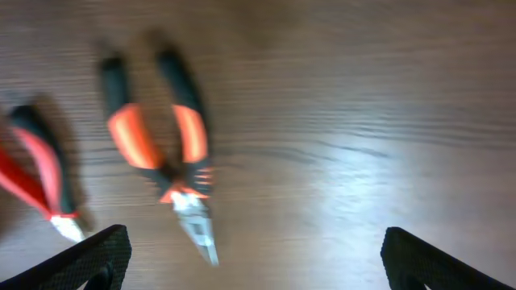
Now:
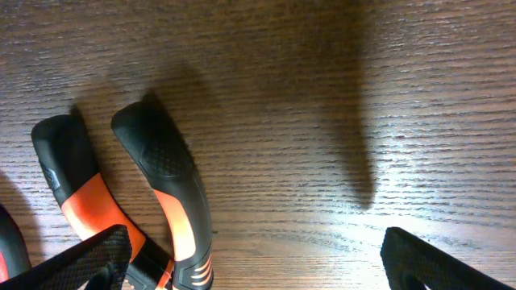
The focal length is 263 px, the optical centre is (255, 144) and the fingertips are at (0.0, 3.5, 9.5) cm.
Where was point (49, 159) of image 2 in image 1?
[113, 87]
